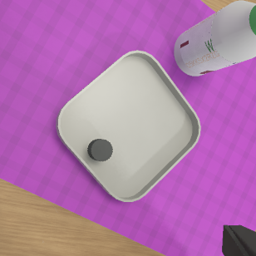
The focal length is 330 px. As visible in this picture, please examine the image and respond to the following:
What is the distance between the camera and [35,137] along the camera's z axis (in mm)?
334

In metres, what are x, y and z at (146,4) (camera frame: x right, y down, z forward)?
(0.020, -0.136, 0.379)

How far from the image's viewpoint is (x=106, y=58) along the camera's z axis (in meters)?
0.362

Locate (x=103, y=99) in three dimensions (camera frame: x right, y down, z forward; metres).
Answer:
(-0.026, -0.030, 0.356)

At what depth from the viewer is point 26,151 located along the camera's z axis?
33.0cm

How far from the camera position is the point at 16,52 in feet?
1.085

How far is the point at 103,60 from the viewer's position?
1.183 ft

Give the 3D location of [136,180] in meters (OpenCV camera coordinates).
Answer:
(0.010, 0.059, 0.366)

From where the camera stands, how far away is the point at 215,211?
0.403 metres

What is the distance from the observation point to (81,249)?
1.140 feet

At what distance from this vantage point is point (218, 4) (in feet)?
1.356

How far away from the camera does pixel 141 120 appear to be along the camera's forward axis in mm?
370
